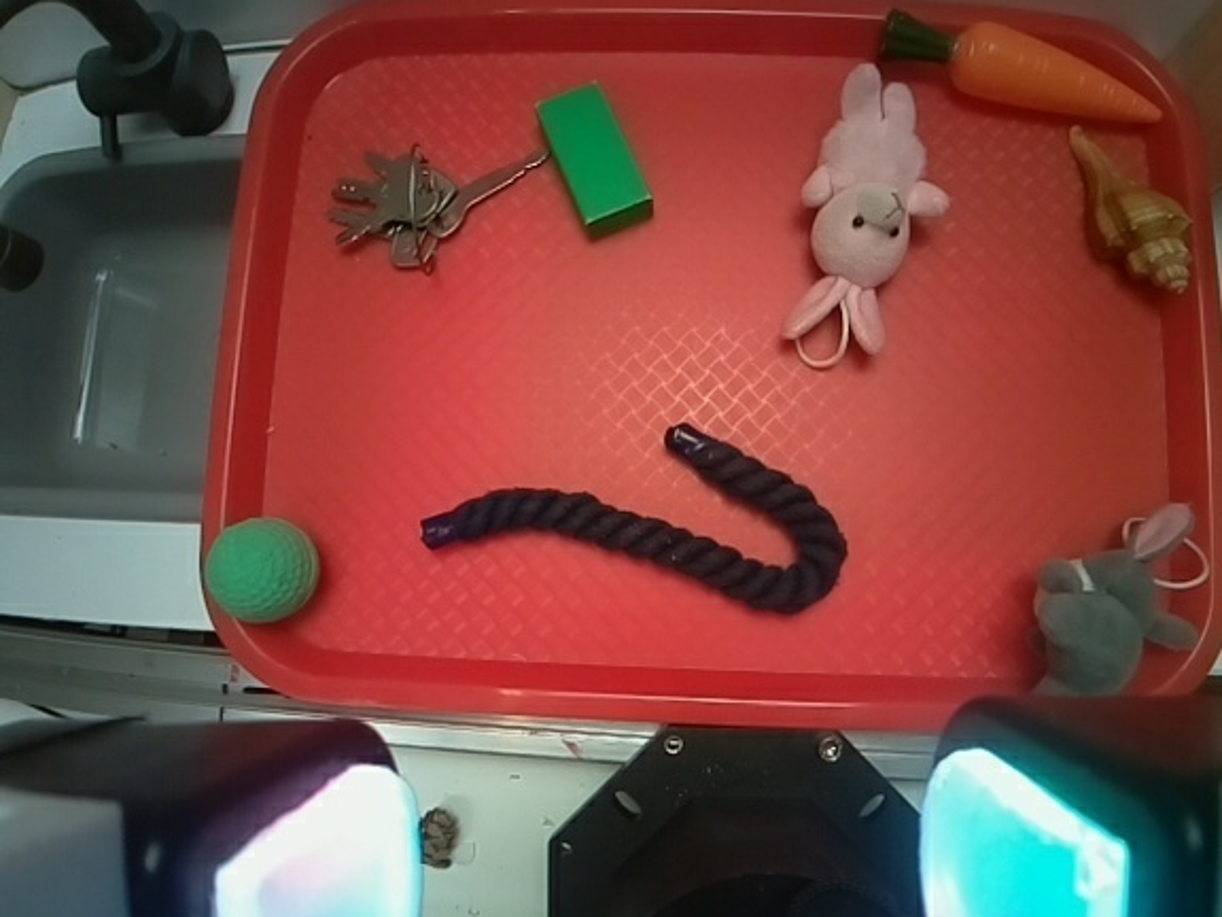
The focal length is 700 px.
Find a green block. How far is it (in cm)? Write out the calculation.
Location: (597, 158)
Opposite edges: (562, 94), (625, 226)
Span in pixels = √((625 − 562)² + (226 − 94)²) = 146 px
Real span ≈ 6.3 cm
Depth = focal length × real span / span in pixels = 700 × 6.3 / 146 = 30.2 cm
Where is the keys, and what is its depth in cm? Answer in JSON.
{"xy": [404, 202], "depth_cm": 29.4}
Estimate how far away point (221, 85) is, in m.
0.302
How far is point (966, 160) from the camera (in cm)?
29.4
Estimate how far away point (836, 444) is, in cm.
28.5
